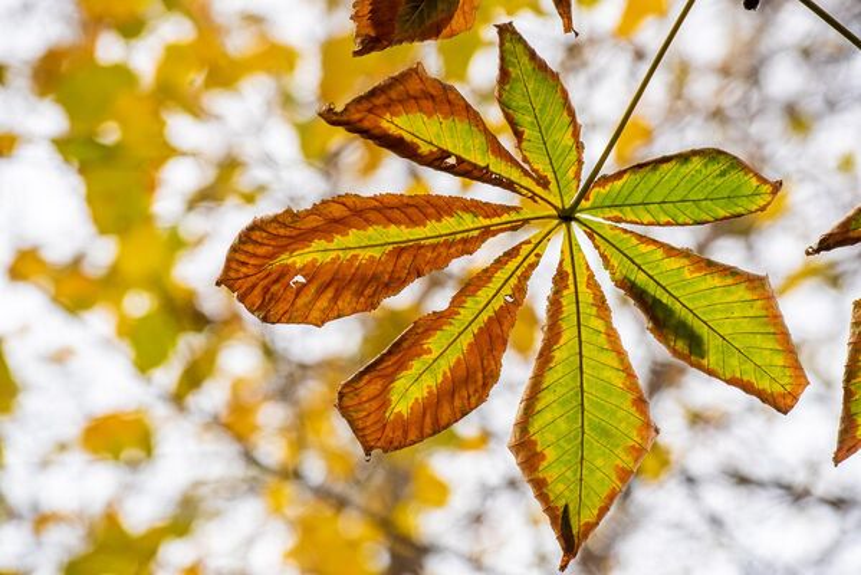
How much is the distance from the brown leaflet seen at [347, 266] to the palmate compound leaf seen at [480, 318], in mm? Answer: 72 millimeters
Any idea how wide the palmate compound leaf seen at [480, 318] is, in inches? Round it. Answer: 11 inches
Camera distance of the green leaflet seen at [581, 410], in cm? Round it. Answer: 60 centimeters
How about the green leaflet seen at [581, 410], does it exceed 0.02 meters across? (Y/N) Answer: Y
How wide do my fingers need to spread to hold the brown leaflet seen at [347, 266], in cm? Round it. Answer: 5 centimeters
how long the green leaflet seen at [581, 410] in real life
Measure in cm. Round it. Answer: 16 centimeters
